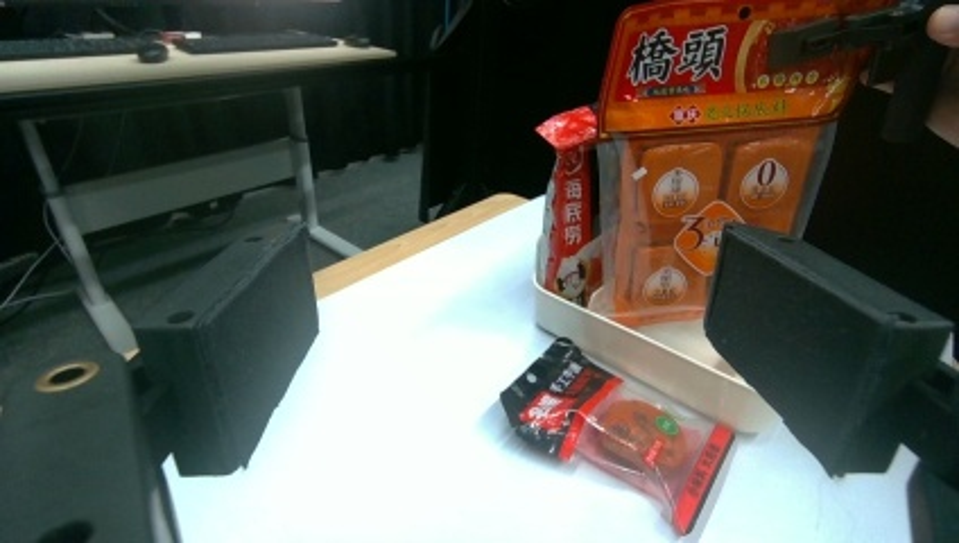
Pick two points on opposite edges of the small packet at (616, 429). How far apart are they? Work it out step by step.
Physical size ~ 15.7 cm
Opposite edges: (523, 375), (718, 489)
Size in pixels = sqrt((718 - 523)**2 + (489 - 375)**2) = 226 px
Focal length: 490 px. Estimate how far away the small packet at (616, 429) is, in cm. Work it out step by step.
Distance from the camera = focal length * physical size / size in pixels = 490 * 15.7 / 226 = 34.0 cm
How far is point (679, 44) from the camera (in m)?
0.321
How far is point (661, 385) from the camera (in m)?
0.397
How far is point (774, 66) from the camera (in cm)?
33.0
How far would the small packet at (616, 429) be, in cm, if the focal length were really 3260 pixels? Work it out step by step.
Distance from the camera = focal length * physical size / size in pixels = 3260 * 15.7 / 226 = 226.5 cm
